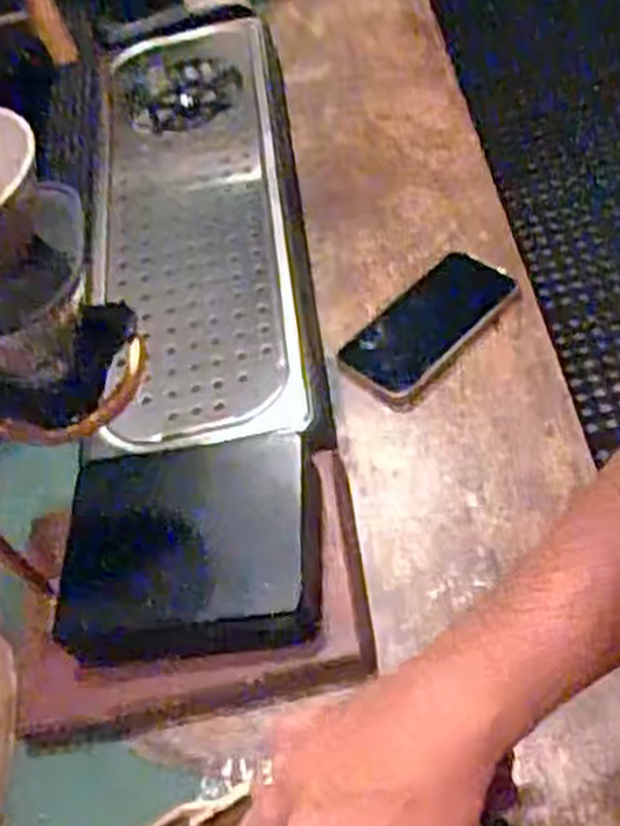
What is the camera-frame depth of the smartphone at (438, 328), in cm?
73.6
